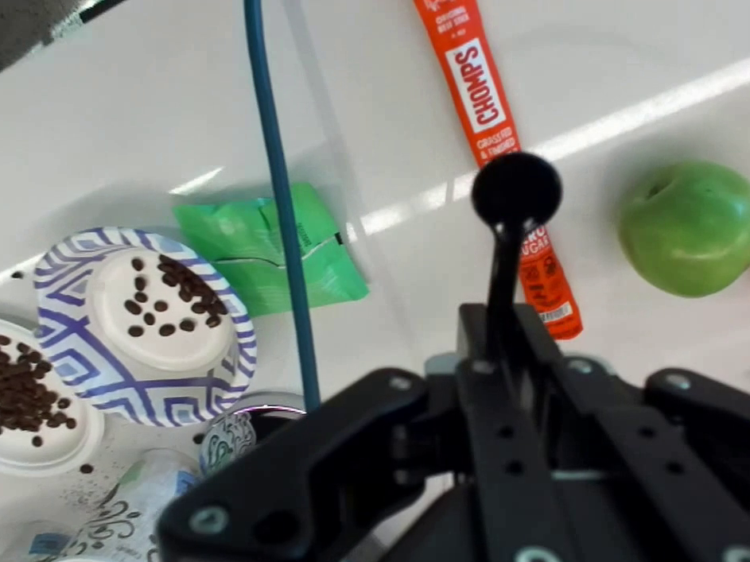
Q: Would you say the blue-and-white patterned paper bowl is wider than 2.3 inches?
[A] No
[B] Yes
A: B
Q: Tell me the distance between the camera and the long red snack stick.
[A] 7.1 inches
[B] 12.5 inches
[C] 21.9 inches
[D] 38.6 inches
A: B
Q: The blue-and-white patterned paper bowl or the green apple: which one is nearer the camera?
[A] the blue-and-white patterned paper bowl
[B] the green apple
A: B
